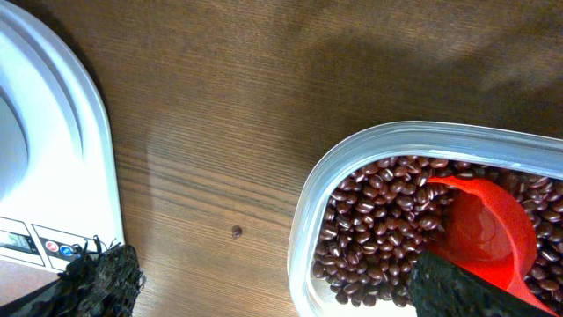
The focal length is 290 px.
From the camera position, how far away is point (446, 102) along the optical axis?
0.526 feet

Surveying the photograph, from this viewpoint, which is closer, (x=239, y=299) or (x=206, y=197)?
(x=206, y=197)

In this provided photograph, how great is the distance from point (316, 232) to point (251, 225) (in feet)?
0.343

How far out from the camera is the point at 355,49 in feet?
0.520

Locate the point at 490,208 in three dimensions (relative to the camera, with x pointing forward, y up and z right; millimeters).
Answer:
(117, -21, 87)

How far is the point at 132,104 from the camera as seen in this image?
19.7 centimetres

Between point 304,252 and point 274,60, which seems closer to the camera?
point 304,252

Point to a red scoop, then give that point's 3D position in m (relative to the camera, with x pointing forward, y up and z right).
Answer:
(488, 219), at (0.125, -0.027, 0.093)

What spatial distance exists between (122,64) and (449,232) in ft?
0.714

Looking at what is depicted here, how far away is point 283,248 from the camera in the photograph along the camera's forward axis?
8.61 inches

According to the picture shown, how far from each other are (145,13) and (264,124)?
9.9cm

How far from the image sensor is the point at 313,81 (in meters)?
0.170

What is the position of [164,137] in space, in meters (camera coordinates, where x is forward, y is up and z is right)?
(0.202, 0.014, -0.081)

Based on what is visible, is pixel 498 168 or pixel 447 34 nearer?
pixel 498 168

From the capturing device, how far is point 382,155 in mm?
102

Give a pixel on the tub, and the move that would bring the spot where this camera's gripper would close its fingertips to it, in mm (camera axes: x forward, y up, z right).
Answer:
[307,219], offset (23, 9, 12)

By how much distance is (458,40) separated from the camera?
0.148 m

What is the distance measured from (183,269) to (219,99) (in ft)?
0.512

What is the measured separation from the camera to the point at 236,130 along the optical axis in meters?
0.190
